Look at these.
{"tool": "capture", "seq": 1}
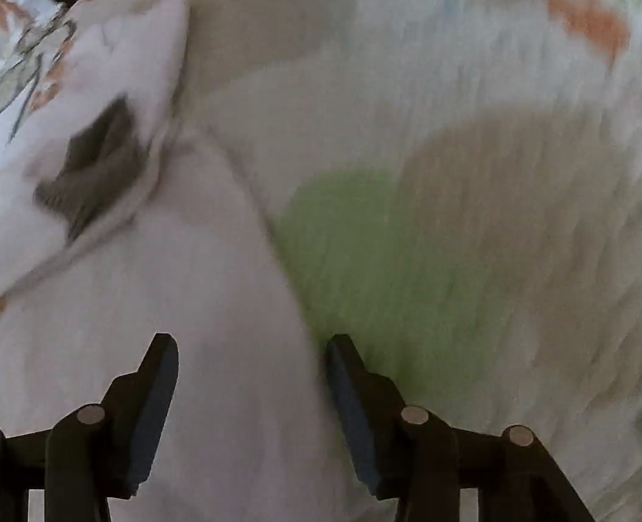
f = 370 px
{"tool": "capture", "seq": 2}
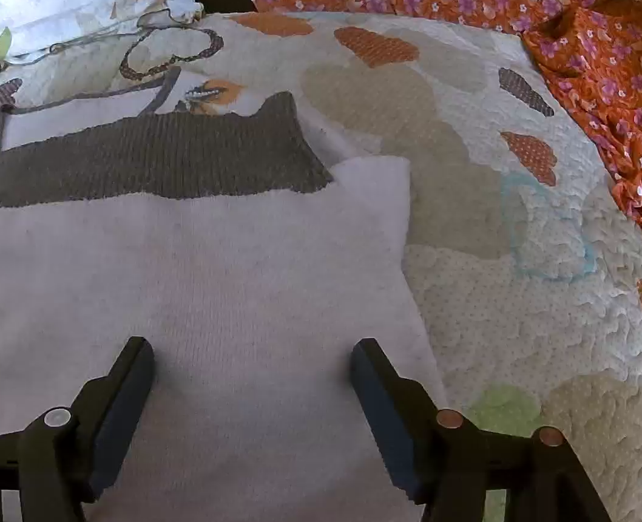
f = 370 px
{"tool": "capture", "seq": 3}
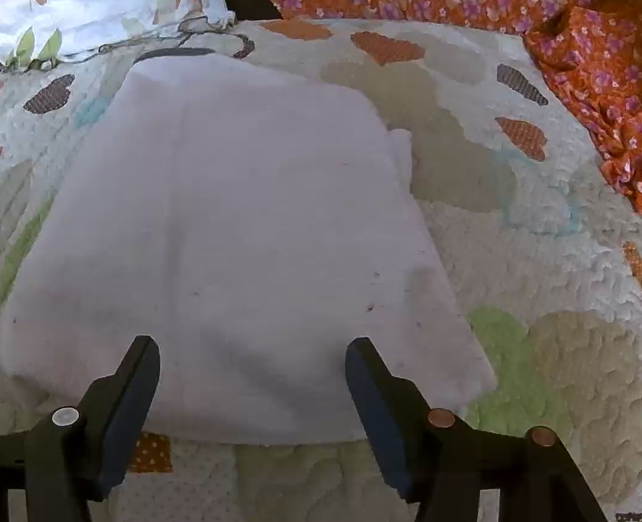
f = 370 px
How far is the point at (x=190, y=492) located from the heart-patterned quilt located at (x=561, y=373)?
~20.3 cm
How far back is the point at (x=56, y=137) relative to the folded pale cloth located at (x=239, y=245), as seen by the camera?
Roughly 10.6 cm.
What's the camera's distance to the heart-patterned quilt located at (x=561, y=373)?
Close to 17.9 cm.
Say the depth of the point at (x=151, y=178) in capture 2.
Its depth is about 18.0 cm.
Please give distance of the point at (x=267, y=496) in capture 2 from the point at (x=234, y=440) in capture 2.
Close to 2.3 cm.
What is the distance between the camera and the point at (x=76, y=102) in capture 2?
Estimated at 23.1 cm.
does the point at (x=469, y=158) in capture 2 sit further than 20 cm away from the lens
Yes
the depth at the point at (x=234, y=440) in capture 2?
That's 11.3 cm.
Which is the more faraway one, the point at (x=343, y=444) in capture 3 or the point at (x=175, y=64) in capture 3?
the point at (x=175, y=64) in capture 3
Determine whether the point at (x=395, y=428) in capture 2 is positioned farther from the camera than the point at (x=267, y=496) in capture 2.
No
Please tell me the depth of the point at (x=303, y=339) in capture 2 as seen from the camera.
About 13.6 cm.
